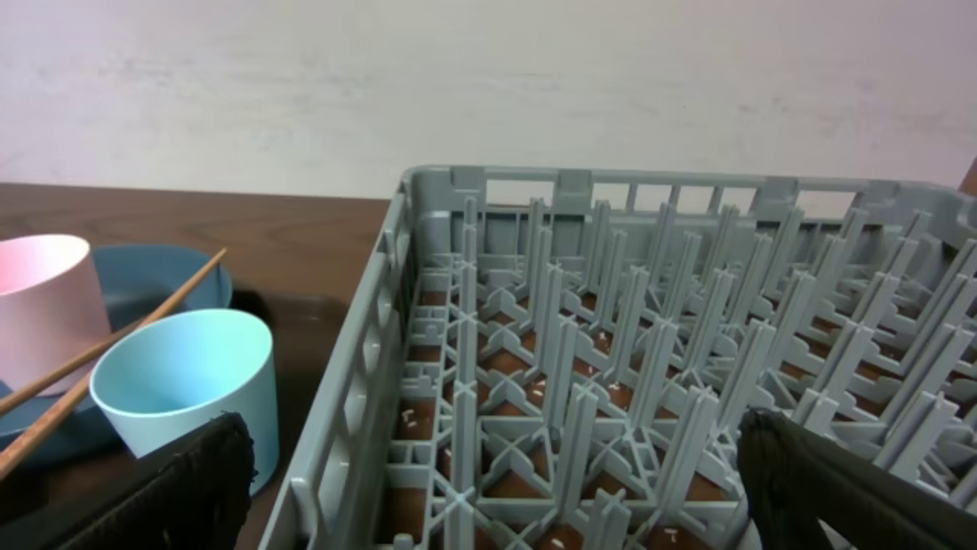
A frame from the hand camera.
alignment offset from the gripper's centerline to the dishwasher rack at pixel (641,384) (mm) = 92 to the right / 109 down
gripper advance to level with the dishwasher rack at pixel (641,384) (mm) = 166
